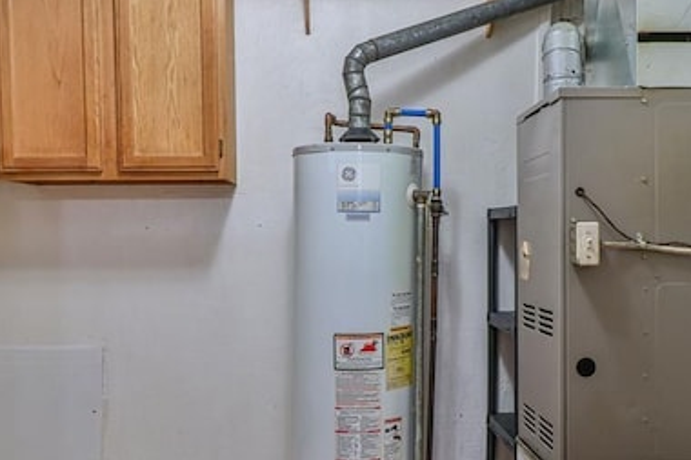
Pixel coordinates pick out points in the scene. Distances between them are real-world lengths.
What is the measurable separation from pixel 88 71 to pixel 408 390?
1.54 m

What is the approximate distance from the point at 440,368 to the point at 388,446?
555 mm

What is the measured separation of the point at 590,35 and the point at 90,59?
1.65 metres

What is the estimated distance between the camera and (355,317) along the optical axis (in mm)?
2117

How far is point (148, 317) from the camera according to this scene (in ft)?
8.50

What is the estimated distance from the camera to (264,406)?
8.48 feet

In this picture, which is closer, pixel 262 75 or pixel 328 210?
pixel 328 210

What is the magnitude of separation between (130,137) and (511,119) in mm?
1463

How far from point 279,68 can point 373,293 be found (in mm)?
1038

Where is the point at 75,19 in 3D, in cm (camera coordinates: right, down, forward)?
(-92, -71, 231)

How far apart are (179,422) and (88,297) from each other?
0.61 metres

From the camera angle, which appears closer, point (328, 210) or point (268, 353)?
point (328, 210)

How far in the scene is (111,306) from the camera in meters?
2.59

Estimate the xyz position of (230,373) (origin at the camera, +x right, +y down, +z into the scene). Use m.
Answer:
(-0.46, 0.57, 2.59)

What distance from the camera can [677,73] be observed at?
1676 mm

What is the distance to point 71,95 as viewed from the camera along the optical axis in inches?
90.8

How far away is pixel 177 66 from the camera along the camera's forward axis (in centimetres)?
232

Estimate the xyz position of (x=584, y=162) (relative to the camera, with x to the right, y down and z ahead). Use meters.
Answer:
(0.61, -0.17, 1.65)

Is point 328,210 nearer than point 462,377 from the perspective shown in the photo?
Yes

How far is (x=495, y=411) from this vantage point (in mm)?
2571

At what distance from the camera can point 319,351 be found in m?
2.15
